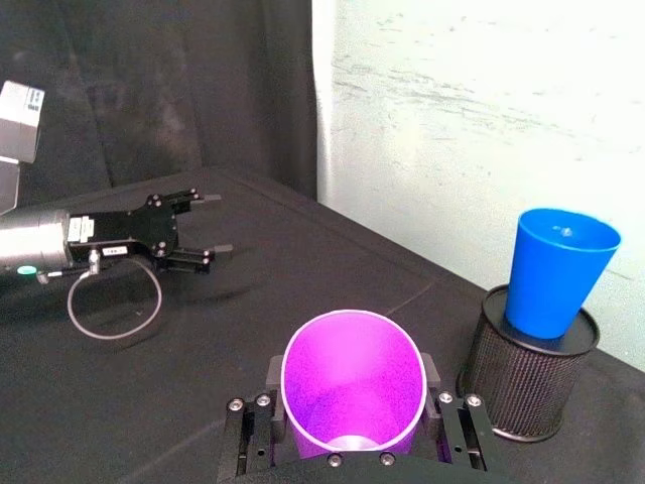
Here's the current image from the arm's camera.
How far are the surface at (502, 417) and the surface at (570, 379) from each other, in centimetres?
My estimate is 6.2 cm.

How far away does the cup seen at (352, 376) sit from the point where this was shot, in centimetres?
About 17.0 cm from the camera.

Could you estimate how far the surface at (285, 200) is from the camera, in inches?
Somewhere near 28.5 in.

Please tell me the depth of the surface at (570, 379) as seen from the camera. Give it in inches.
The depth is 11.4 in.

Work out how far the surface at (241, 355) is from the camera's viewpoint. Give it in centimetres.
It's 39.9 cm away.

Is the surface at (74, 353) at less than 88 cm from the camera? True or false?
True.

